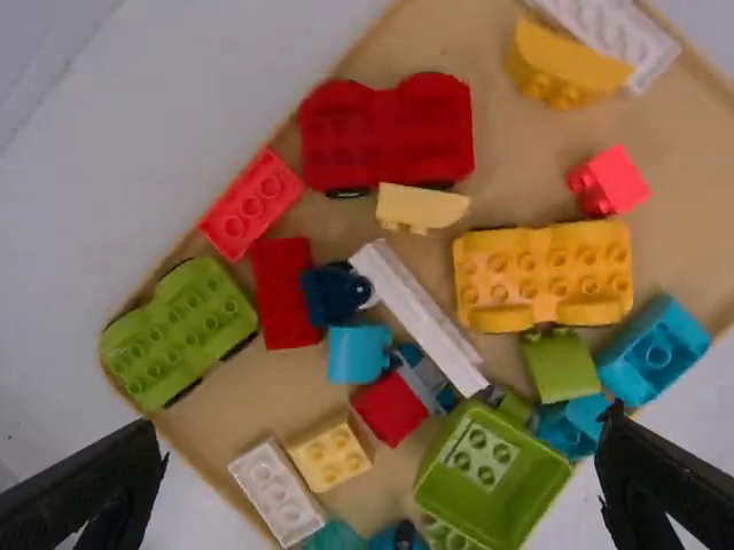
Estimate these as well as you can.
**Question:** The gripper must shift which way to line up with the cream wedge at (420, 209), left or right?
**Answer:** Right.

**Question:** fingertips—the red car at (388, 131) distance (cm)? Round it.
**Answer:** Roughly 19 cm.

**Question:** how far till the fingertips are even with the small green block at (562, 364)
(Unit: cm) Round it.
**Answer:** Roughly 13 cm.

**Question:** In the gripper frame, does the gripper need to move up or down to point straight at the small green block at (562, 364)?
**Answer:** Down.

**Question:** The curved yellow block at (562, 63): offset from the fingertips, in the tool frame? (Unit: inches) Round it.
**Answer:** 4 in to the right, 3 in up, 7 in forward.

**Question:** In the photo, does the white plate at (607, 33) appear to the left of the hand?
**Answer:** No.

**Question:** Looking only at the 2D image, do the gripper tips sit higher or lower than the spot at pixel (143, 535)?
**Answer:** Higher.

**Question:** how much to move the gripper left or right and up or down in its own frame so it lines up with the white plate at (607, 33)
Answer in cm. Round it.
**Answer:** 13 cm to the right, 9 cm up.

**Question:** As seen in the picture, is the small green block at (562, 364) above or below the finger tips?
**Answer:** Above.

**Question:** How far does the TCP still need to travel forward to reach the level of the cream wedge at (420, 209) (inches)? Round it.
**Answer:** Roughly 6 in.

